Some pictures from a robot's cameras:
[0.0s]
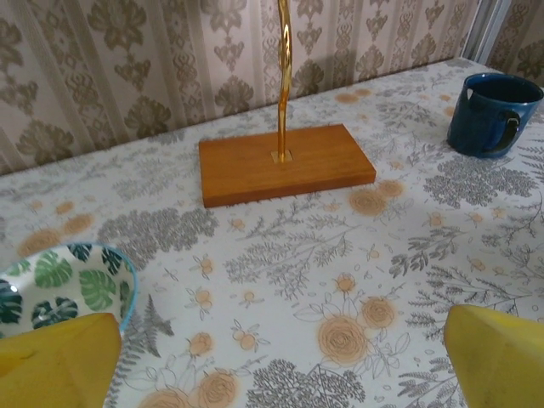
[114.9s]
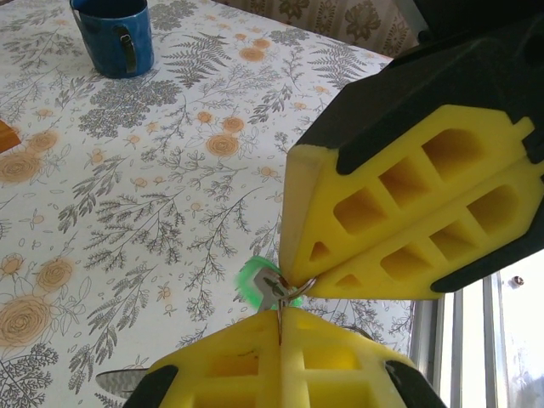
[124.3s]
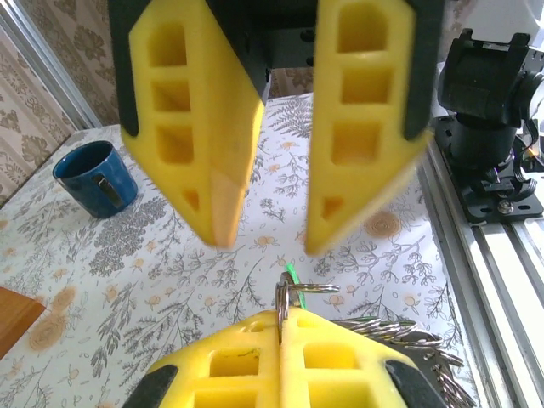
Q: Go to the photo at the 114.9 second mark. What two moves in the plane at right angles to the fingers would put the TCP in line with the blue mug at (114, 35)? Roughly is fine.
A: The horizontal and vertical correction to target the blue mug at (114, 35) is 197mm to the left and 83mm up.
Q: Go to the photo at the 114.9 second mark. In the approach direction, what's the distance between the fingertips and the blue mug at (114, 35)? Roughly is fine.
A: Only counting the approach direction, the blue mug at (114, 35) is forward of the fingertip plane by 377mm.
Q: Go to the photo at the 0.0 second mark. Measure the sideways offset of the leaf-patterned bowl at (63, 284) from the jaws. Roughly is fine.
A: The off-center distance of the leaf-patterned bowl at (63, 284) from the gripper centerline is 186mm to the left.
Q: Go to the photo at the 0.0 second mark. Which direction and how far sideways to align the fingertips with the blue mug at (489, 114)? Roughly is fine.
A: The left/right gap between the gripper fingers and the blue mug at (489, 114) measures 258mm to the right.
